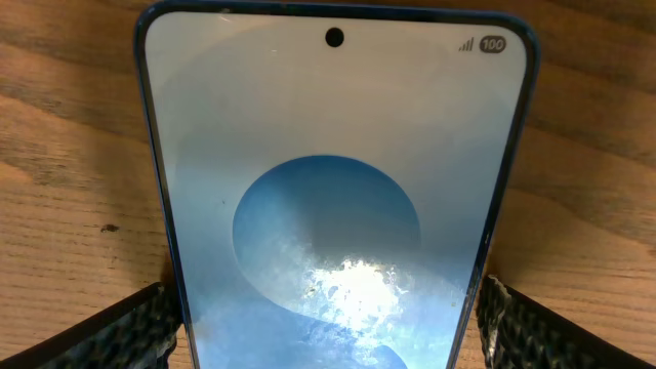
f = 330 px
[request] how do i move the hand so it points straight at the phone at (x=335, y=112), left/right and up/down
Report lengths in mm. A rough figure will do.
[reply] 2 mm to the right, 56 mm up.
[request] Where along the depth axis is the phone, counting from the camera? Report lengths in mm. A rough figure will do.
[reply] 65 mm.
